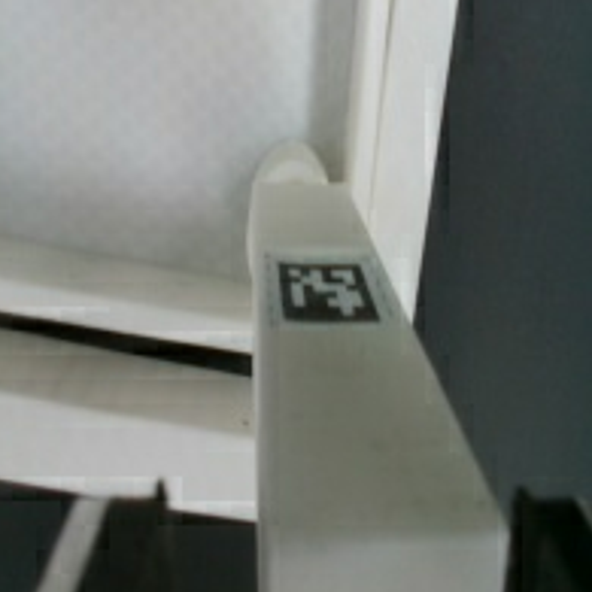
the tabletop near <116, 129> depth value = 185 mm
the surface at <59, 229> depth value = 190 mm
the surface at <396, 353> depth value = 86 mm
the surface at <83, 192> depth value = 188 mm
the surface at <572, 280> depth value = 211 mm
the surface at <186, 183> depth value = 190 mm
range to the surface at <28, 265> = 176 mm
